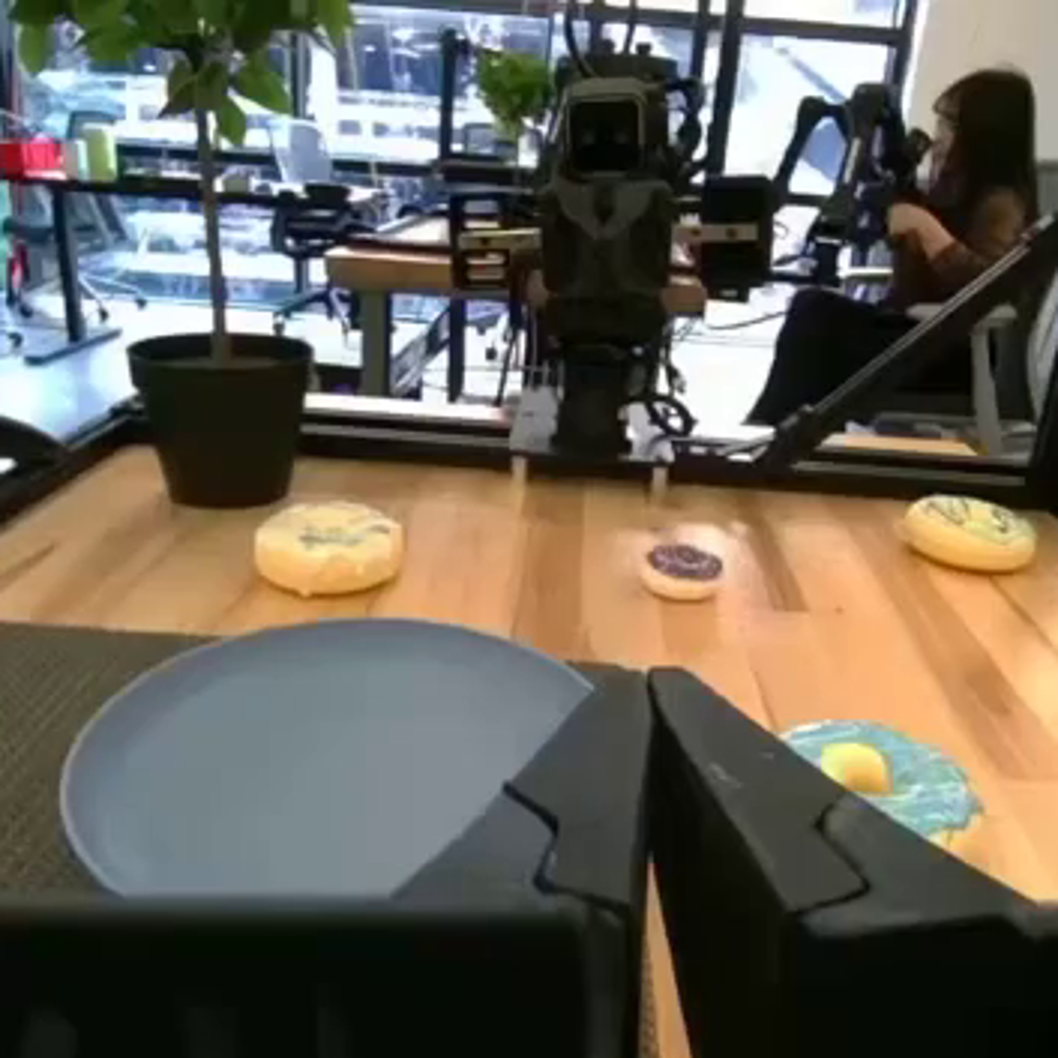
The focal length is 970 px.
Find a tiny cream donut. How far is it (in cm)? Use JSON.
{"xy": [681, 570], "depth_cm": 57.1}
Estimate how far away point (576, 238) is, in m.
0.534
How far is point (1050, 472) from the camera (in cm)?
75.4
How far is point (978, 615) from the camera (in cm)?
57.0
